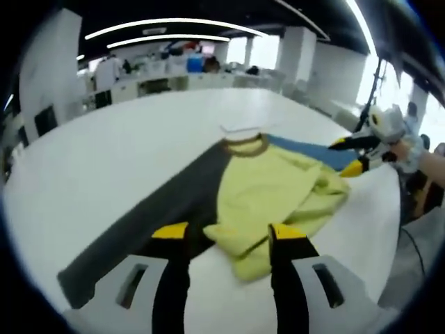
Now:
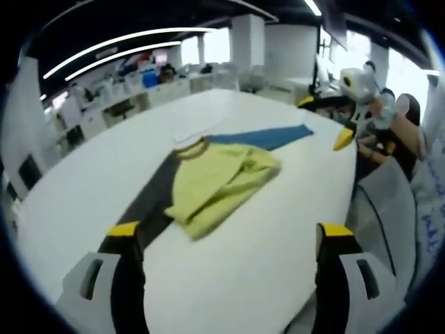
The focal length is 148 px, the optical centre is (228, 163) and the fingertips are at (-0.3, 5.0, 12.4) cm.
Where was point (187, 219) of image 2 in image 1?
[247, 250]
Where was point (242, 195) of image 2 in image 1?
[313, 224]
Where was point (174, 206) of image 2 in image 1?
[221, 224]
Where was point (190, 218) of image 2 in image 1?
[252, 248]
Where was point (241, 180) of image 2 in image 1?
[314, 203]
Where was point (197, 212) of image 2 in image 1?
[261, 242]
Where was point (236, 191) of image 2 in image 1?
[306, 217]
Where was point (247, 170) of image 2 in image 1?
[317, 190]
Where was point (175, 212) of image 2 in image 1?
[223, 235]
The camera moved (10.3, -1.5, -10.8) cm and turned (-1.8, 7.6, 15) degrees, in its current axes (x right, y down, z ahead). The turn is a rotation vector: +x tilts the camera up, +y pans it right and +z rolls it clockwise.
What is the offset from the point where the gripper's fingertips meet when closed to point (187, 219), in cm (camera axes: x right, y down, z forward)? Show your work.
Match in image 1: (247, 250)
Lens distortion: too large to triangulate
Depth by eye ≈ 27.4 cm
Right of the camera ≈ -8.2 cm
Down from the camera ≈ 11.3 cm
Offset = (right, down, depth) - fingertips = (-8.2, 11.3, 27.4) - (-0.3, 5.0, 12.4) = (-7.9, 6.3, 15.0) cm
Between the fingers? no
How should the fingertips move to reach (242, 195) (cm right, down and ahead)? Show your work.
Match in image 1: (313, 224)
Lens distortion: too large to triangulate
Depth by eye ≈ 32.8 cm
Right of the camera ≈ 3.2 cm
Down from the camera ≈ 7.3 cm
Offset = (right, down, depth) - fingertips = (3.2, 7.3, 32.8) - (-0.3, 5.0, 12.4) = (3.5, 2.3, 20.4) cm
Between the fingers? no
